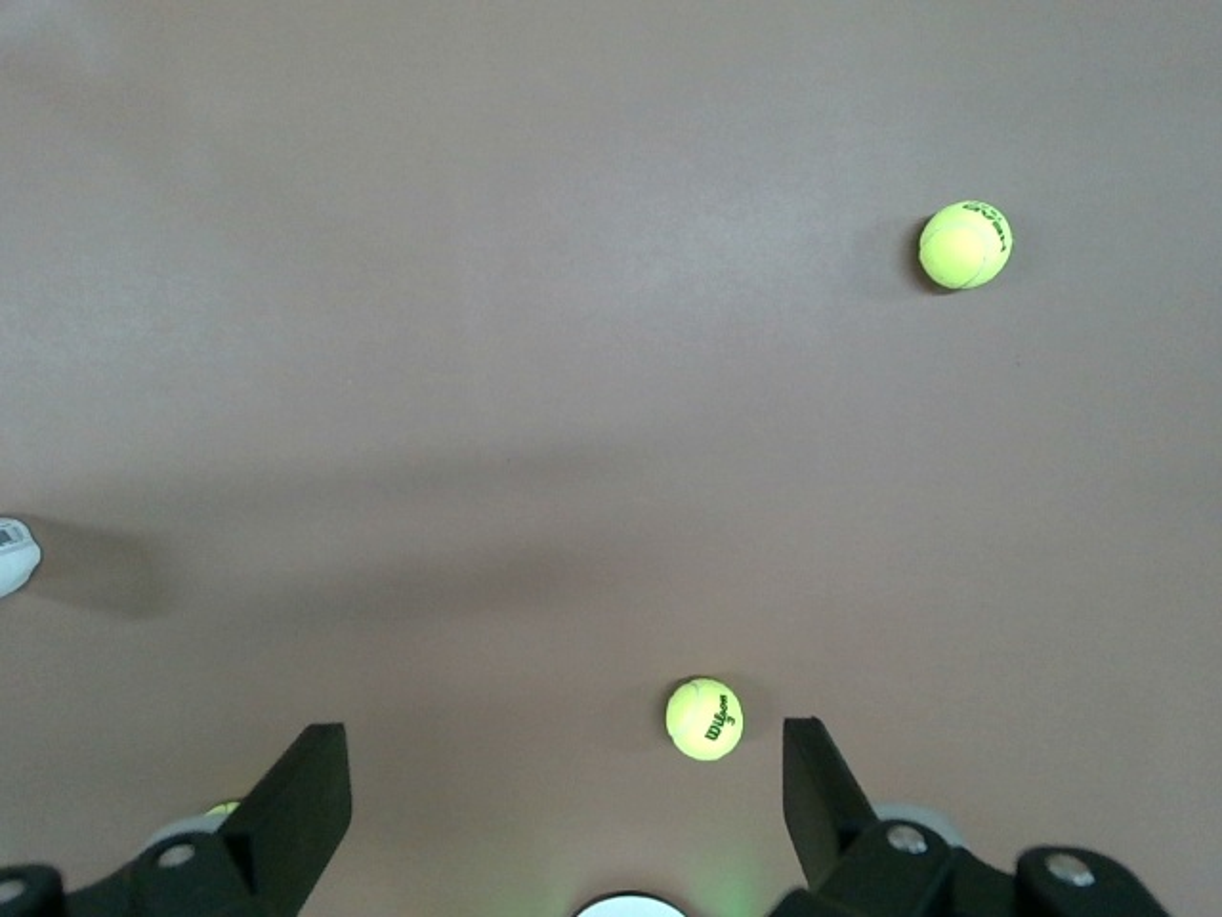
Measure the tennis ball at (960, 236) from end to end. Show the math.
Real size ~ 6.4 cm
Endpoints: (947, 209), (984, 283)
Size in the image = sqrt((984 - 947)**2 + (283 - 209)**2) = 83 px
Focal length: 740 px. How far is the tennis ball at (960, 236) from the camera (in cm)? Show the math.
Depth = focal length * real size / size in the image = 740 * 6.4 / 83 = 57.1 cm
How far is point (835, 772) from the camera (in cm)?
12.5
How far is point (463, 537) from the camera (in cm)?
67.3
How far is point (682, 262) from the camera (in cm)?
62.7
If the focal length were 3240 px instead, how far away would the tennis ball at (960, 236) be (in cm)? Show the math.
Depth = focal length * real size / size in the image = 3240 * 6.4 / 83 = 249.8 cm
